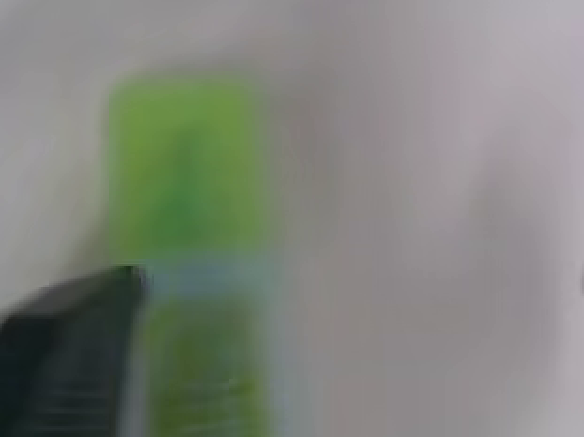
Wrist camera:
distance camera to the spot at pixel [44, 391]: 2.7 inches
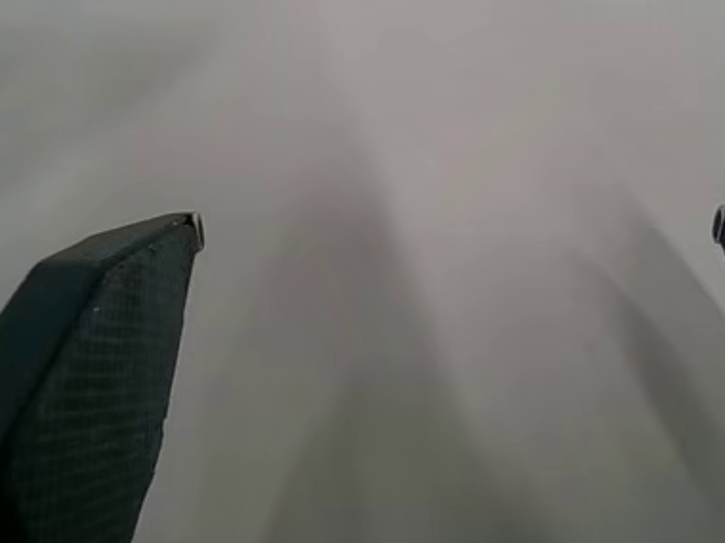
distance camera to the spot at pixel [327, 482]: 4.1 inches
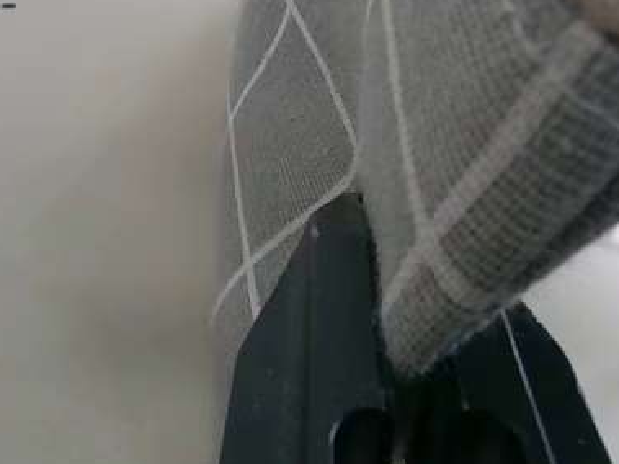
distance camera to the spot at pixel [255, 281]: 5.0 inches
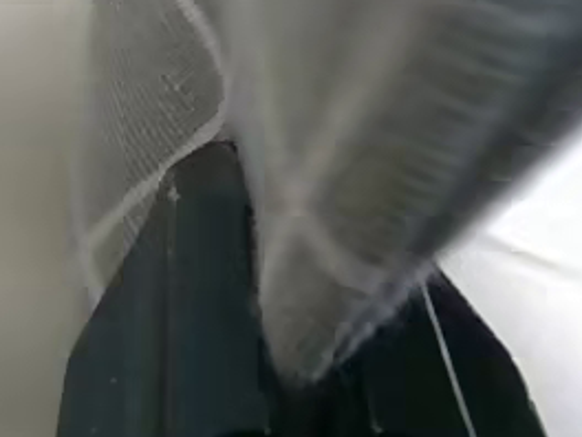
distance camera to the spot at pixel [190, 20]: 3.6 inches
